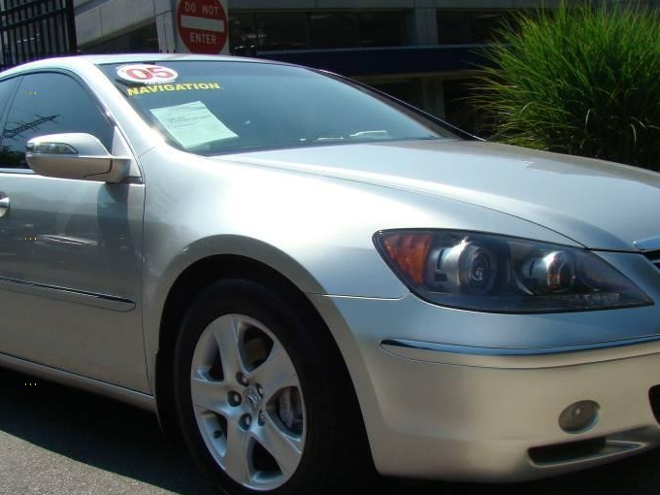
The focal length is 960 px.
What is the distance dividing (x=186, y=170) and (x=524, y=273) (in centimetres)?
129

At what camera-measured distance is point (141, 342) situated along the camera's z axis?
3378 millimetres

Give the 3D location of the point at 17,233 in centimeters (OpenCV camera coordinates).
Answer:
(-127, -6, 391)

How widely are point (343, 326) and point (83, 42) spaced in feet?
77.3

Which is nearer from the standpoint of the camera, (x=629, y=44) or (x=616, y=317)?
(x=616, y=317)

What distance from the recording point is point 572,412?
8.47ft

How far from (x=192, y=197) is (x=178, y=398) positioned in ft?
2.25

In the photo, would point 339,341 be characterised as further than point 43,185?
No

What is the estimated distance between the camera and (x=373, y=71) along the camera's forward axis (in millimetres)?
23833

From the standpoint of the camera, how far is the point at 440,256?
2.65 metres

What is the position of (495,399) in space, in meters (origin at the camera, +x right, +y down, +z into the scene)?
(0.44, 0.40, 2.53)

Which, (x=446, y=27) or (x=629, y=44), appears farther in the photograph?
(x=446, y=27)

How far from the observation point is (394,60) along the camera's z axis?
24.2 m

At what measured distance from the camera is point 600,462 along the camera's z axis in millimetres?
2660

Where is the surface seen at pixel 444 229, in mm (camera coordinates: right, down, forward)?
(318, -50, 2688)

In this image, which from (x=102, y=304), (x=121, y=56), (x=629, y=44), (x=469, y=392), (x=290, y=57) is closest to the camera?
(x=469, y=392)

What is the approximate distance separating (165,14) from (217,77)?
17480mm

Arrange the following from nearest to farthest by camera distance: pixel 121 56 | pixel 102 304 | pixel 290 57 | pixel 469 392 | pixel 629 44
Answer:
pixel 469 392 → pixel 102 304 → pixel 121 56 → pixel 629 44 → pixel 290 57

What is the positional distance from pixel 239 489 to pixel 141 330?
2.21 ft

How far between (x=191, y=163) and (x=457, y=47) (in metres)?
22.9

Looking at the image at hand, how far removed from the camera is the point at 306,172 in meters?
3.13

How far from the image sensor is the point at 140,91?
151 inches

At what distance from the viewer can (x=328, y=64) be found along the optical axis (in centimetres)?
2308
